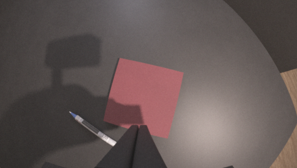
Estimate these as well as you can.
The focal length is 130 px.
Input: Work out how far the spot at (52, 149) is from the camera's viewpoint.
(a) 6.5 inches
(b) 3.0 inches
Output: a
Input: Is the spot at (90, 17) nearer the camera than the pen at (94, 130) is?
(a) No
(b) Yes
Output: a
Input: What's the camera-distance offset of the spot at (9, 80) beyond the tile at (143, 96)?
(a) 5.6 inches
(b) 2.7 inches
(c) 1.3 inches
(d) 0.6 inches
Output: c
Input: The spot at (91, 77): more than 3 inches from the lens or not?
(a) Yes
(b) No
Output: a
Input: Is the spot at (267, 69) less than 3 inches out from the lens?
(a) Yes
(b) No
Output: b
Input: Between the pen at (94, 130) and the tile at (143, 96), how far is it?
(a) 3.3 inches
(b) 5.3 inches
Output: a
